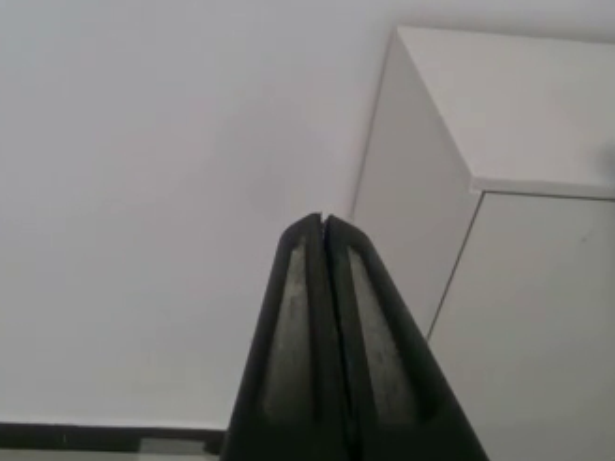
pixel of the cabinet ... (578, 105)
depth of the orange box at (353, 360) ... not visible
